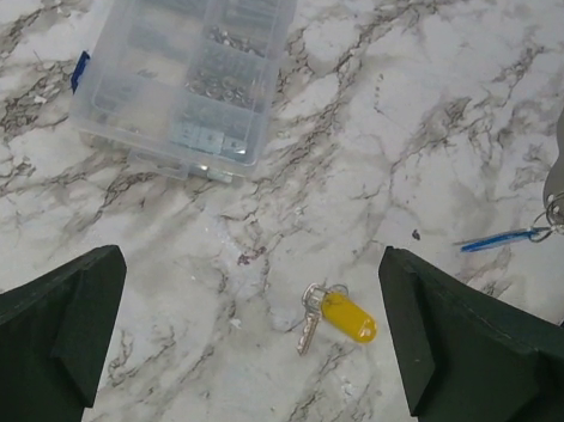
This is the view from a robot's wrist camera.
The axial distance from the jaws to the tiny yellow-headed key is 8 centimeters.
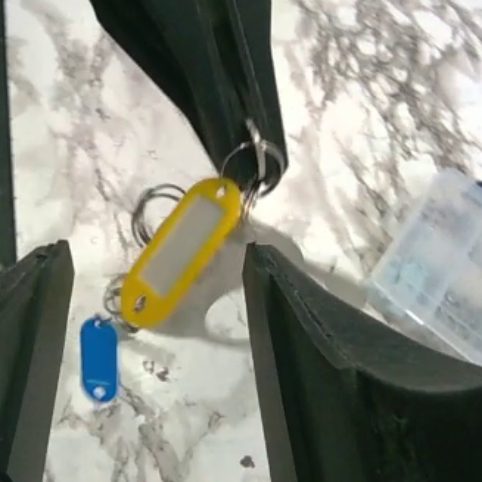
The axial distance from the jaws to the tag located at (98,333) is 6 centimeters.
